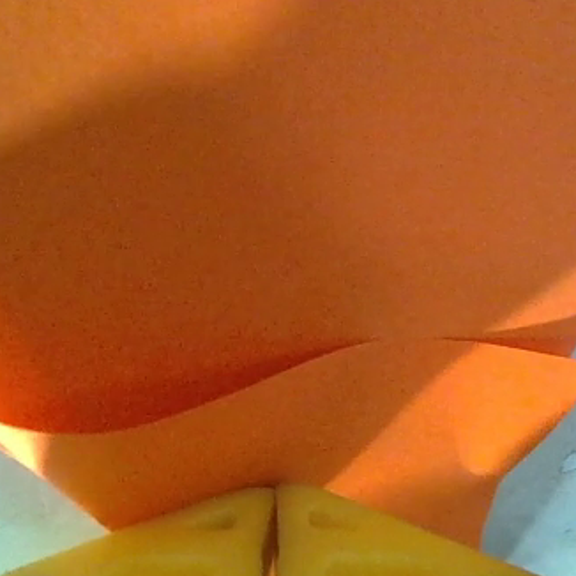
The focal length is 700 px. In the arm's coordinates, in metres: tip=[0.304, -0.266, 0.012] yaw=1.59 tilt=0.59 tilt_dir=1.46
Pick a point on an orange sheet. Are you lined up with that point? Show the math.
Orange sheet: at (251, 106)
Going straight down, the gripper lands at: (268, 515)
Gap right in the image ≈ -0.003 m
Gap up in the image ≈ 0.057 m
Image right, in the arm's axes = (cos(yaw), sin(yaw)) = (cos(1.59), sin(1.59)) = (-0.019, 1.000)
Image up, in the arm's axes = (-sin(yaw), cos(yaw)) = (-1.000, -0.019)
Move = gap right × image right + gap up × image up = -0.003 × (-0.019, 1.000) + 0.057 × (-1.000, -0.019) = (-0.057, -0.004) m
New position = tip + move = (0.304, -0.266) + (-0.057, -0.004) = (0.247, -0.270) m
Distance to move = √((-0.057)² + (-0.004)²) = 0.057 m
Lined up (within 0.02 m)? 0.057 ≥ 0.02, so no
